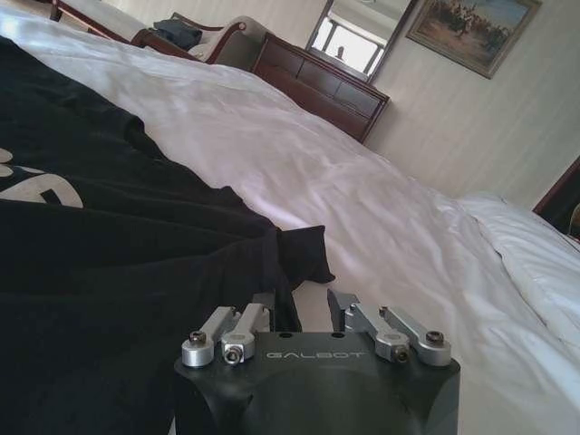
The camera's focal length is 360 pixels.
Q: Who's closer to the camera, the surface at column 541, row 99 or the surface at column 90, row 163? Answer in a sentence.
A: That would be the surface at column 90, row 163.
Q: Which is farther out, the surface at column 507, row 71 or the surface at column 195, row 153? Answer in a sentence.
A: That would be the surface at column 507, row 71.
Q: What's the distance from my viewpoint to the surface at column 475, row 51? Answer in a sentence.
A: Its depth is about 2931 millimetres.
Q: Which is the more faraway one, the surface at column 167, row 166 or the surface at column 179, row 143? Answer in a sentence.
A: The surface at column 179, row 143 is deeper.
